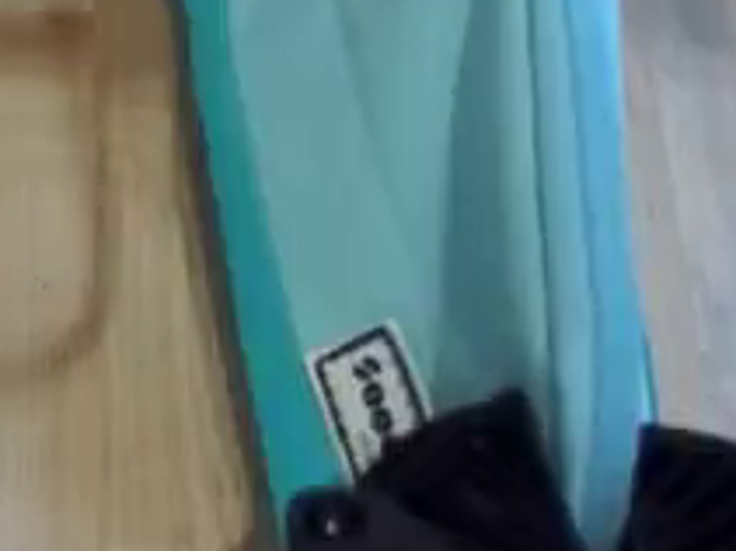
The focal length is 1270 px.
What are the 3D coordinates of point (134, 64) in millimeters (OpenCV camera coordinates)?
(-54, -48, 292)

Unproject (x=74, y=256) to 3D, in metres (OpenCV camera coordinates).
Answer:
(-0.063, -0.004, 0.270)

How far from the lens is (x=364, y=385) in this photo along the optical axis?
0.224m

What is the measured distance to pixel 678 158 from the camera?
32.1cm

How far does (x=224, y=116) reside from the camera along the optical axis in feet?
0.858

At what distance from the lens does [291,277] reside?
237 mm

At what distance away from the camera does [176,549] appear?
25.2cm

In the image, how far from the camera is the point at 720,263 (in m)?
0.312

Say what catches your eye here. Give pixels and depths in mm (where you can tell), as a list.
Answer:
- small white tag [368, 395]: 224 mm
- bag [413, 81]

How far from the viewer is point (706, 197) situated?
0.319 metres

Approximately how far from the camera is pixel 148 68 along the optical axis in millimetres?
292
